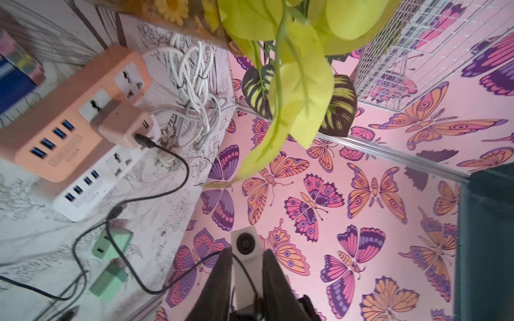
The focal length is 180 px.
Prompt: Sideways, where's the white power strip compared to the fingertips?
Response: 19.3 cm left.

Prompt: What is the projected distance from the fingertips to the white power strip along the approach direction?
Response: 9.8 cm.

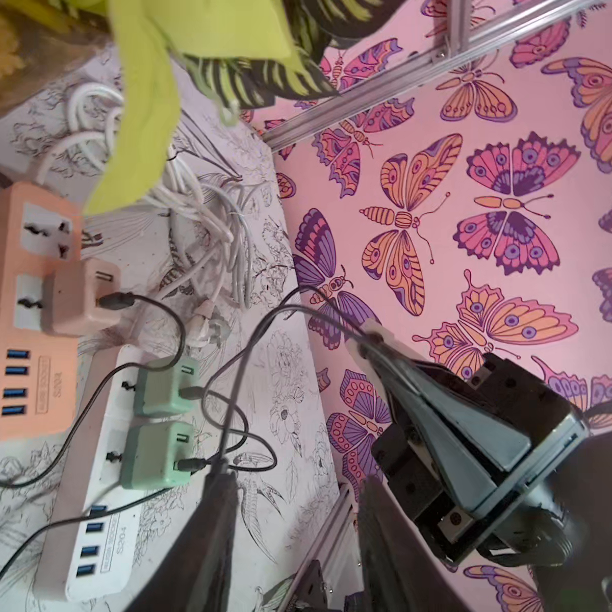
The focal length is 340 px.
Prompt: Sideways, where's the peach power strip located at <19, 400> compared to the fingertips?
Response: 16.9 cm left.

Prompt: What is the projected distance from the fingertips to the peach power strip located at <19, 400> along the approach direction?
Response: 9.7 cm.

